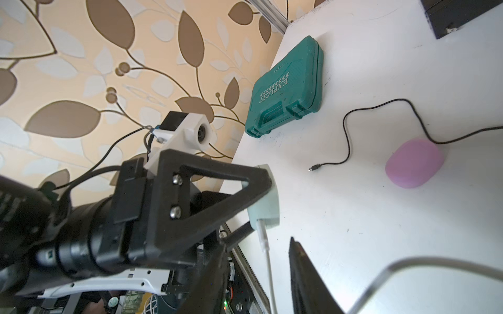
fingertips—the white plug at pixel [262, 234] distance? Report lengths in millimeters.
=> Approximately 37 millimeters.
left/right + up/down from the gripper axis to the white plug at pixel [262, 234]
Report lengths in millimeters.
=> Right by 4 millimeters; down by 22 millimeters.
